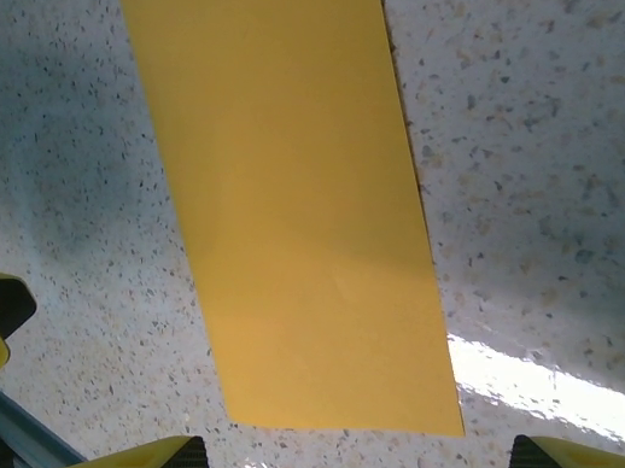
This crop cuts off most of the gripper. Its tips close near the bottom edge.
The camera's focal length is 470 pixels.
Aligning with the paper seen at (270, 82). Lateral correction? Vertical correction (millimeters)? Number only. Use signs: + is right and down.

-26, -64

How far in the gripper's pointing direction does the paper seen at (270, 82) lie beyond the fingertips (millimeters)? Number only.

87

